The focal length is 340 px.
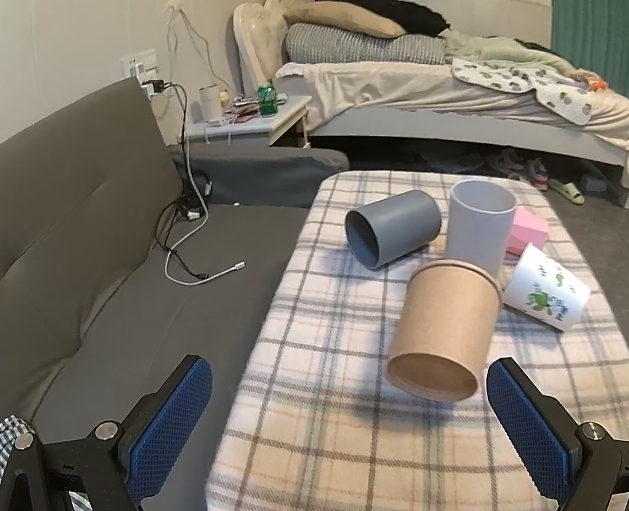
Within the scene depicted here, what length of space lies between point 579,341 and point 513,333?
0.077 meters

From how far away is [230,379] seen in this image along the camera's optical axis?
0.523m

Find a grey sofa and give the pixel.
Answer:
[31,244]

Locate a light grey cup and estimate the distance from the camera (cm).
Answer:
[479,225], 29.4 cm

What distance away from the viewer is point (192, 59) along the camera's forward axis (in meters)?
1.129

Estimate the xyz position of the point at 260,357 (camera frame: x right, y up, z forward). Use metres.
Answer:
(-0.052, -0.095, 0.305)

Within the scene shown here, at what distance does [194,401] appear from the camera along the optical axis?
3.69 inches

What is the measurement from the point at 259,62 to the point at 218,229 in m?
1.024

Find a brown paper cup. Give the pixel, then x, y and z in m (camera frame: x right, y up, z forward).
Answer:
(442, 326), at (0.089, -0.050, 0.221)

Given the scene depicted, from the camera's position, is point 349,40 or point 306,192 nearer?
point 306,192

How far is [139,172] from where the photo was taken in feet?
2.656

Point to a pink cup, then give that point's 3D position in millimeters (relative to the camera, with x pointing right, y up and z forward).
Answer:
(525, 231), at (248, 30, 346)

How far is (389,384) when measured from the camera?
0.268 metres

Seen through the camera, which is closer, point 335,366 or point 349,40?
point 335,366

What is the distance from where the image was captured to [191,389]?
0.093 m

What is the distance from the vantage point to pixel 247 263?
754 mm

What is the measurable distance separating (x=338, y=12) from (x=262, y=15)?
398mm

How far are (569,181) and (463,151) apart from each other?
26.05 inches

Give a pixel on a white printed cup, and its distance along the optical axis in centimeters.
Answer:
(545, 286), 26.1 centimeters

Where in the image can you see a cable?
(202, 277)

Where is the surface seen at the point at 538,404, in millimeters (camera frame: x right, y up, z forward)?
(59, -40, 69)

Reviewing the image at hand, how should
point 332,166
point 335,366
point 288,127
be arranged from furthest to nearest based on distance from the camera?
1. point 288,127
2. point 332,166
3. point 335,366

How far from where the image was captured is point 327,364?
0.294 meters
